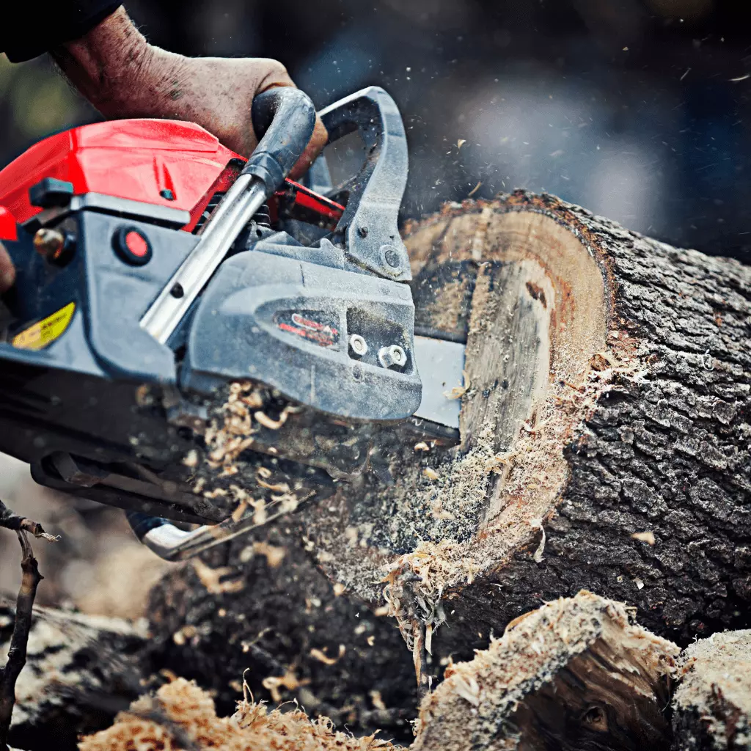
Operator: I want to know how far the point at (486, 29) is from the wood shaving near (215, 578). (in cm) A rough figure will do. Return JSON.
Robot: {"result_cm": 63}
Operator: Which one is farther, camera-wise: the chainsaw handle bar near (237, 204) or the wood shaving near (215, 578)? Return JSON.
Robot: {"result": "wood shaving"}
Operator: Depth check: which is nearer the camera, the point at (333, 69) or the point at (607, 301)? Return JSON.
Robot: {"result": "point at (607, 301)"}
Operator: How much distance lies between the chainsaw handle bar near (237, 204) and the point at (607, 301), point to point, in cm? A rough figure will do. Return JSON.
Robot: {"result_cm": 25}
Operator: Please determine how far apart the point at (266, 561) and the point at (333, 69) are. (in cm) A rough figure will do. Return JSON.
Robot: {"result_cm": 52}
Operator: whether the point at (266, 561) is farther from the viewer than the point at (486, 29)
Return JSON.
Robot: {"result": false}
